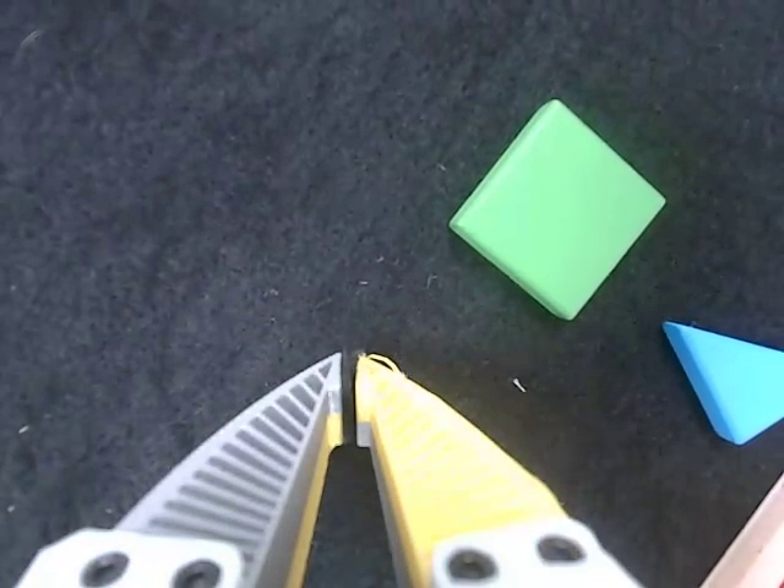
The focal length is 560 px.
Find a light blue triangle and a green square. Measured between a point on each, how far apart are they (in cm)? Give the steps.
Light blue triangle: at (736, 376), depth ~ 13.3 cm
Green square: at (556, 213), depth ~ 12.3 cm
Gap across the image ~ 6.0 cm
Depth gap = 13.3 - 12.3 = 1.0 cm
Total distance = sqrt(gap across the image**2 + depth gap**2) = sqrt(6.0**2 + 1.0**2) = 6.1 cm
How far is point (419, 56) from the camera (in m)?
0.12
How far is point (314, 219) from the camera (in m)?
0.12
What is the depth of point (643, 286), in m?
0.13
